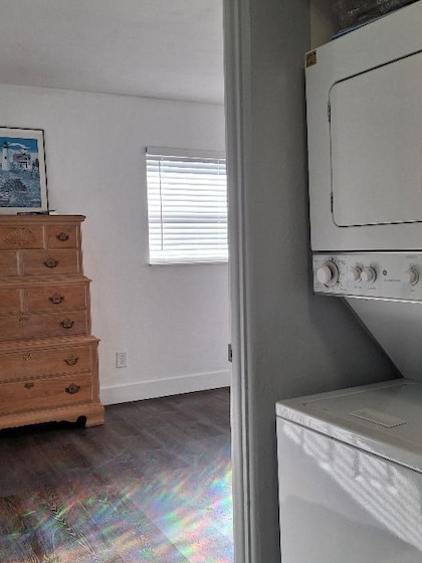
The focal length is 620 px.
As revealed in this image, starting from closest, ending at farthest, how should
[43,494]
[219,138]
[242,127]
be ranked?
[242,127] < [43,494] < [219,138]

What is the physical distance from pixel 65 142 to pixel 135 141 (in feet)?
1.81

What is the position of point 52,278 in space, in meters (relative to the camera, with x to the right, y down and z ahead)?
(-1.08, -0.02, 4.29)

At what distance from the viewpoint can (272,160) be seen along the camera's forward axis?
179 cm

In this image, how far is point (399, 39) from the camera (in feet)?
4.69

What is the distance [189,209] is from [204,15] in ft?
7.39

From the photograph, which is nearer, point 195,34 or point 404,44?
point 404,44

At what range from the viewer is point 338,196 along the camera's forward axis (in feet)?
5.52

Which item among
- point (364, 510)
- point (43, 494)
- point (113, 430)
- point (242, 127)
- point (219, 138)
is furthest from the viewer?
point (219, 138)

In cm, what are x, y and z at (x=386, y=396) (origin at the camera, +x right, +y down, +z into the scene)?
(51, 33, 177)

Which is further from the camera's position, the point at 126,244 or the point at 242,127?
the point at 126,244

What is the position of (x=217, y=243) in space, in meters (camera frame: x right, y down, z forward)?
(0.06, -0.33, 5.37)

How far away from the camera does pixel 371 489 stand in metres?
1.38

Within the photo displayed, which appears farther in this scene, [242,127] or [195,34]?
[195,34]

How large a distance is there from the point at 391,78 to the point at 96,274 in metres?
3.61

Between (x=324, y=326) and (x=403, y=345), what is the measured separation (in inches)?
9.6

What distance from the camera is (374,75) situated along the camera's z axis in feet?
4.98

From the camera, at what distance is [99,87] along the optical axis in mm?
4577

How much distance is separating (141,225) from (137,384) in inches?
49.9

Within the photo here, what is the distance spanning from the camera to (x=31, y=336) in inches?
167

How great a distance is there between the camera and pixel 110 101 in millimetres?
4778

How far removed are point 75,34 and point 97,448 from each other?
7.96ft

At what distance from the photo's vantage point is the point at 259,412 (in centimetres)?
181
